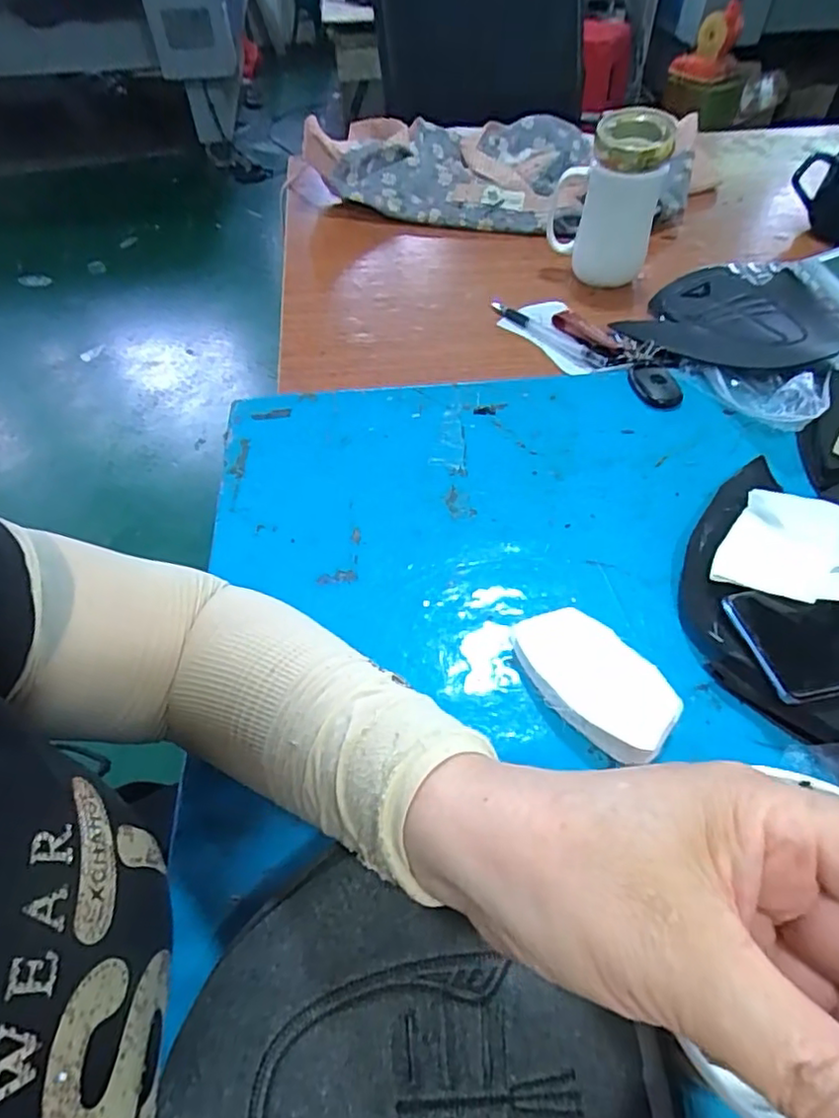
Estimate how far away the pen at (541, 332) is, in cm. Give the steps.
Opposite edges: (495, 300), (590, 372)
Physical span across the view ≈ 12.1 cm
Apparent span = √((590 − 495)² + (372 − 300)²) = 119 px
Focal length ≈ 610 px
Depth = focal length × physical span / apparent span = 610 × 12.1 / 119 = 62.0 cm
